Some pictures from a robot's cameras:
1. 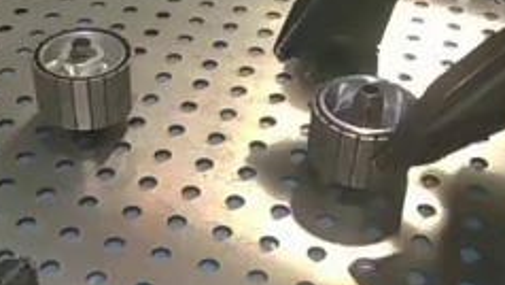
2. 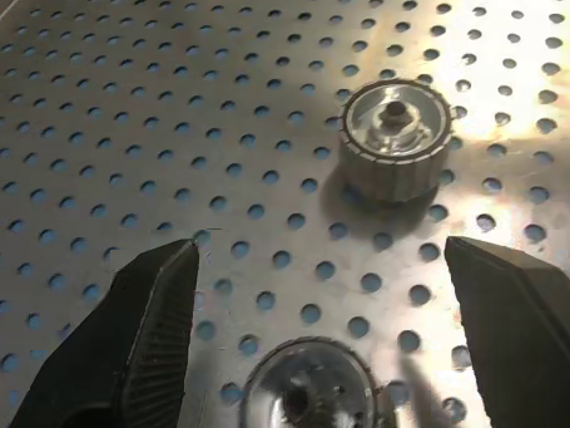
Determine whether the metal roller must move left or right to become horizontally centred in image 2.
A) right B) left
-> B) left
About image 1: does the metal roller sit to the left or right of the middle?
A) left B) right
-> A) left
